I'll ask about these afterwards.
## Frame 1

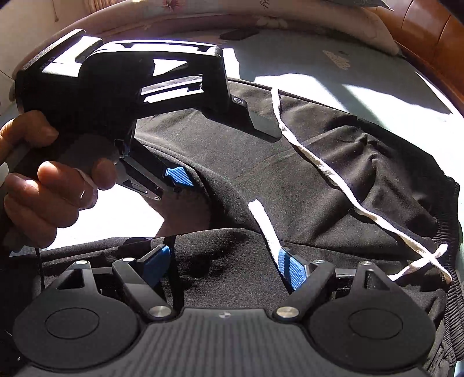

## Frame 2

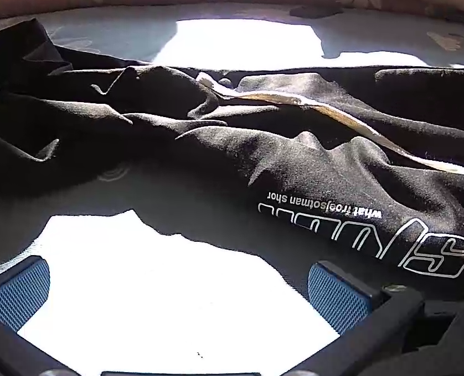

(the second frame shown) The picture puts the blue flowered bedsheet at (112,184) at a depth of 12.9 inches.
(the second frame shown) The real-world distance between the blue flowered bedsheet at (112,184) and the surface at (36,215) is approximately 2.6 inches.
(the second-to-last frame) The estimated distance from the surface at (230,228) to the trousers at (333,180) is 4.6 inches.
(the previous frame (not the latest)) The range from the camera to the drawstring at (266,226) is 7.1 inches.
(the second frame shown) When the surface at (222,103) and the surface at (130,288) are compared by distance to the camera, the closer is the surface at (130,288).
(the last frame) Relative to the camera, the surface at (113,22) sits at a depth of 33.6 inches.
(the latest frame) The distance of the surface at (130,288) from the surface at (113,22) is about 30.7 inches.
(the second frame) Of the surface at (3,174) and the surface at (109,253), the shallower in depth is the surface at (109,253).
